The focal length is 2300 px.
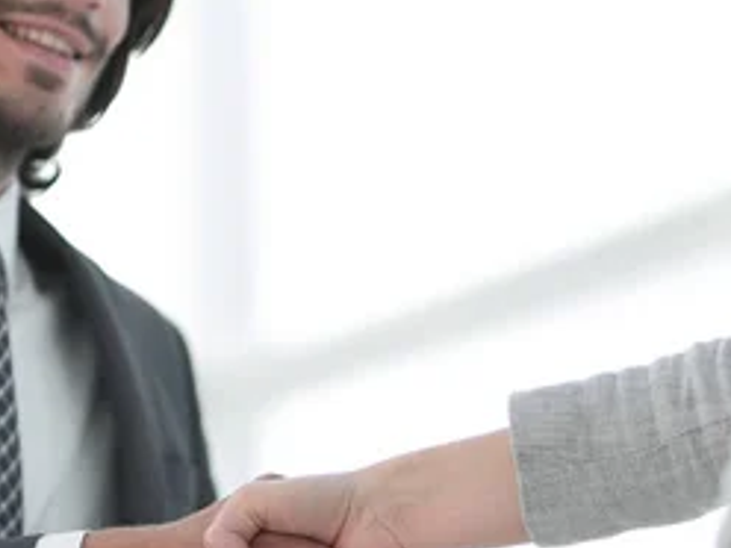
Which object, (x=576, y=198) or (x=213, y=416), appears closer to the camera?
(x=576, y=198)

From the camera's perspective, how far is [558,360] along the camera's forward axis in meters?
4.79

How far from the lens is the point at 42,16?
2.75m

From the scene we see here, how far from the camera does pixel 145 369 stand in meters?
2.69

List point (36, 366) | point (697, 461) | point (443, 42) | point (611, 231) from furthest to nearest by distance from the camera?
point (443, 42), point (611, 231), point (36, 366), point (697, 461)

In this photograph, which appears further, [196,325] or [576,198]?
[196,325]

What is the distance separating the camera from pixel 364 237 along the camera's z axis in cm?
570

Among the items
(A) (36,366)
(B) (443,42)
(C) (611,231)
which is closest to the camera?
(A) (36,366)

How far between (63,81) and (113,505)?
0.54 metres

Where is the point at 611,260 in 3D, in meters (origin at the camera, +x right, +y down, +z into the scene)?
(0.50, -0.03, 4.66)

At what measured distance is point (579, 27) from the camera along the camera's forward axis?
499 centimetres

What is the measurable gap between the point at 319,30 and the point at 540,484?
4354mm

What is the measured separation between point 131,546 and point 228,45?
427cm

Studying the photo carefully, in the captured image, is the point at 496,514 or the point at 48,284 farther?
the point at 48,284

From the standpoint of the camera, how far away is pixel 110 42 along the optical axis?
2.86 m

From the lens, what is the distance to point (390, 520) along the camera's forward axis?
2.11 meters

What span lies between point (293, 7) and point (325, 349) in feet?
3.54

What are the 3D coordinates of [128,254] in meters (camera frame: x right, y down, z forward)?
(-0.62, -0.05, 6.00)

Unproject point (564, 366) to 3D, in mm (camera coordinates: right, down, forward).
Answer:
(412, 192, 4765)

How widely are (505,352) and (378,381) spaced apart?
1.75 feet

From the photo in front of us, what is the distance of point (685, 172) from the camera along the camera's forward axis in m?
4.55

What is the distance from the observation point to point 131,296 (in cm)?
276

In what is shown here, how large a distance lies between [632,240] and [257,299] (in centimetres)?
169
